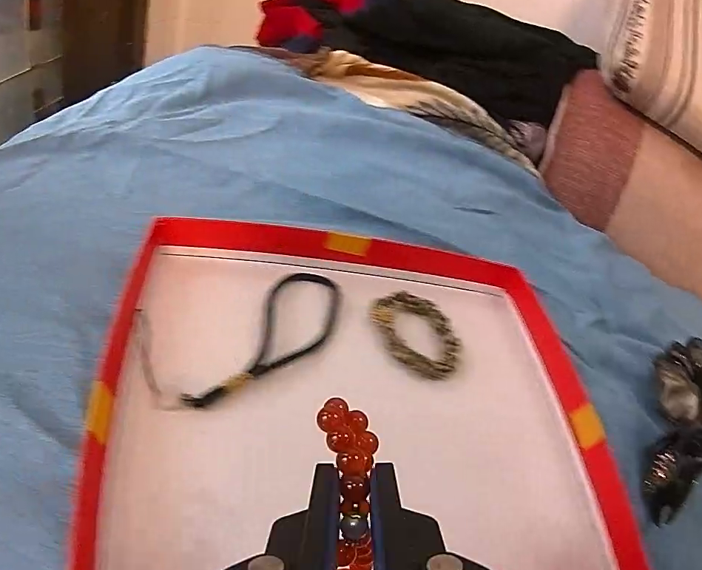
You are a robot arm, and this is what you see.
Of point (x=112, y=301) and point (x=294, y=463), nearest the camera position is point (x=294, y=463).
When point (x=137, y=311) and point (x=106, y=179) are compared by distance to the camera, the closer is point (x=137, y=311).
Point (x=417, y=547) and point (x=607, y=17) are 694 mm apart.
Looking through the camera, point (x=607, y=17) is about 486 mm away.
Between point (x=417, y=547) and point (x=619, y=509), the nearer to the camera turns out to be point (x=417, y=547).
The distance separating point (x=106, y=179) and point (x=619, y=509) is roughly 440 mm.
